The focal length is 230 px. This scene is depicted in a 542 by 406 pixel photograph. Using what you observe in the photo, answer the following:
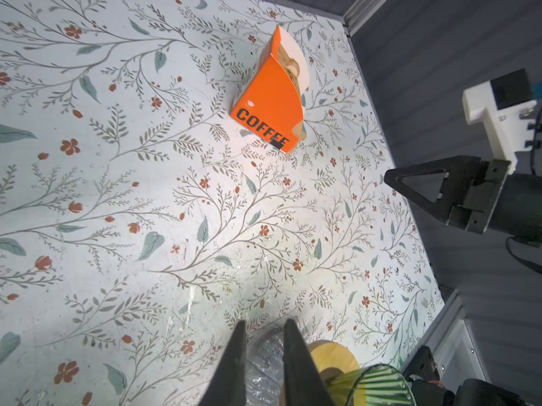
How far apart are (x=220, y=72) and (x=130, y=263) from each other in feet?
0.937

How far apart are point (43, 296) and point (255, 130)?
0.994 feet

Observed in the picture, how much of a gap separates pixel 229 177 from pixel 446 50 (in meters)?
0.555

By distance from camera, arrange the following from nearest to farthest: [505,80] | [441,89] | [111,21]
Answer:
[505,80] → [111,21] → [441,89]

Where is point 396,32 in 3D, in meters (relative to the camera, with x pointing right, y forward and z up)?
(0.310, 0.574, 0.396)

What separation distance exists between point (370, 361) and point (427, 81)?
0.580m

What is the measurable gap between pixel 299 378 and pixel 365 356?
0.410 meters

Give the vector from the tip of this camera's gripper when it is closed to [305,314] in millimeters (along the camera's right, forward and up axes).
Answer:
(55, 251, -106)

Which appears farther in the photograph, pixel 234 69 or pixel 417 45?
pixel 417 45

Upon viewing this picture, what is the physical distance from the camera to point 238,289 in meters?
0.298

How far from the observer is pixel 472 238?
1.813ft

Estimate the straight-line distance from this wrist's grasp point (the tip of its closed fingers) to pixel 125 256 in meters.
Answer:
0.210

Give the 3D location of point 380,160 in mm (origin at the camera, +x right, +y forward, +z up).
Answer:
(256, 545, 94)

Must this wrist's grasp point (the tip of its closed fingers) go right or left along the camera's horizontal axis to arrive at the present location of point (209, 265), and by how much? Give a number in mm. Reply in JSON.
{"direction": "left", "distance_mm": 74}

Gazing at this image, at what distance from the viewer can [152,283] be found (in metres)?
0.247

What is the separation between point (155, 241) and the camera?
0.257m

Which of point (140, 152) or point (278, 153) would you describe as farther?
point (278, 153)

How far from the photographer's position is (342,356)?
230 mm

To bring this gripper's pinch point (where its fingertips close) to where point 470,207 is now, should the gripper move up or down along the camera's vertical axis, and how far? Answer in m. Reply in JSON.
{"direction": "up", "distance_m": 0.047}

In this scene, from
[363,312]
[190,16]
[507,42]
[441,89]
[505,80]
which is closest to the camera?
[505,80]

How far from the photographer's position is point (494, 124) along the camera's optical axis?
0.231 meters

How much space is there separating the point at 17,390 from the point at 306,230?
1.140 ft

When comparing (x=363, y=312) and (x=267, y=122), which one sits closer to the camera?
(x=267, y=122)

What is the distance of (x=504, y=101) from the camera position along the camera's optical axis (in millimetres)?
225

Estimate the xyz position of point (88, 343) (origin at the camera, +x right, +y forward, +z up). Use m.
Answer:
(-0.172, 0.209, -0.124)

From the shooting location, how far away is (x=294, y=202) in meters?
0.380

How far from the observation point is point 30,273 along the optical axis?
19.8cm
